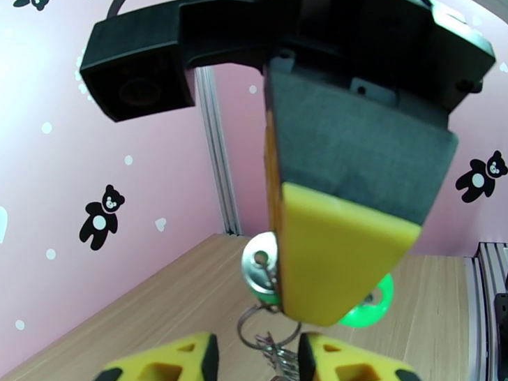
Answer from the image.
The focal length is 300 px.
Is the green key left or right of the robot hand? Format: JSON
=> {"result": "right"}
